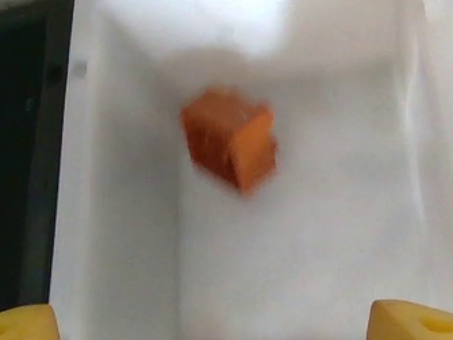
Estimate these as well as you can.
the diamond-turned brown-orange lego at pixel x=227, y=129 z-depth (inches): 7.6
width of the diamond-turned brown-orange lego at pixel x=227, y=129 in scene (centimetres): 4.2
